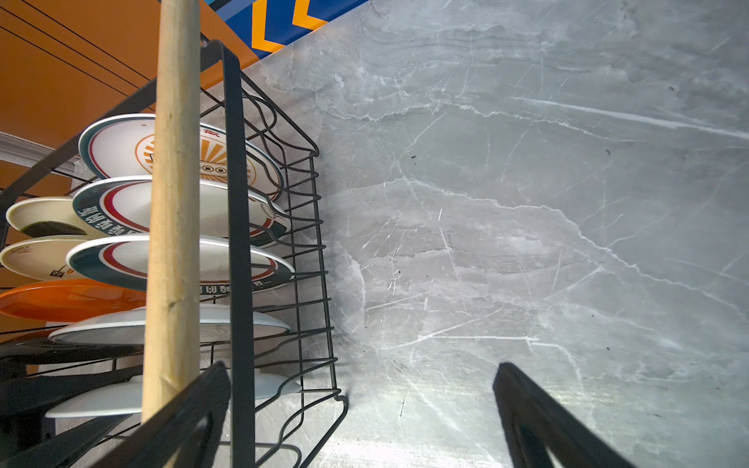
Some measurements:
Stitching this image onto the right end of a panorama, would the white plate at (115,143) sit nearer the stitch line than the far edge?

Yes

Which side of the image centre has room free of the wooden handle, right or left?

Right

